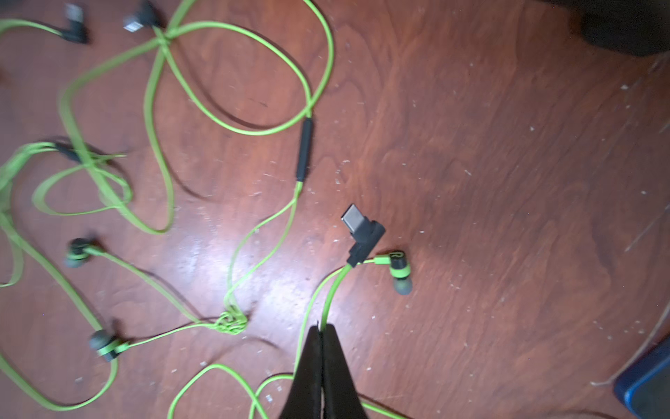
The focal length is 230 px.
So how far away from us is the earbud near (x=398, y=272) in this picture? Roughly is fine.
The camera sees the earbud near (x=398, y=272) at a depth of 140 mm.

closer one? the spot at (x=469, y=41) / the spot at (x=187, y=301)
Of the spot at (x=469, y=41) and the spot at (x=187, y=301), the shallower in depth is the spot at (x=469, y=41).

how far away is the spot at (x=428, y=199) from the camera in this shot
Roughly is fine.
Looking through the camera, the spot at (x=428, y=199) is about 144 mm away.

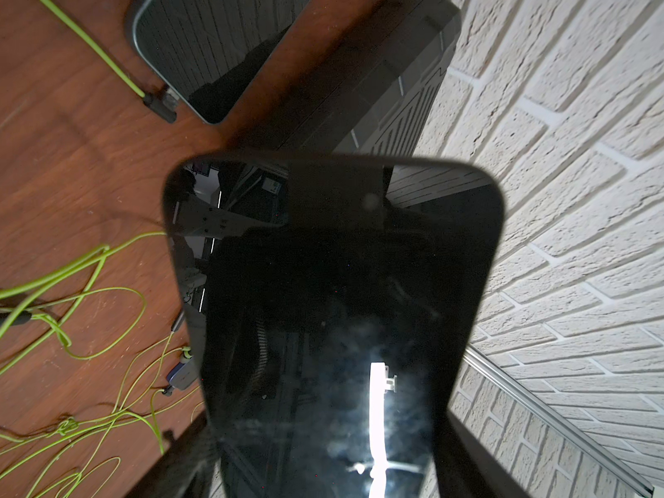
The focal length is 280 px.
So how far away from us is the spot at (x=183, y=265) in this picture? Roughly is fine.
The camera sees the spot at (x=183, y=265) at a depth of 62 mm.

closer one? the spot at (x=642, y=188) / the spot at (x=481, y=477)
Of the spot at (x=642, y=188) and the spot at (x=481, y=477), the shallower in depth is the spot at (x=481, y=477).

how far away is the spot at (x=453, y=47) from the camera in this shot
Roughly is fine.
Looking through the camera, the spot at (x=453, y=47) is about 288 mm away.

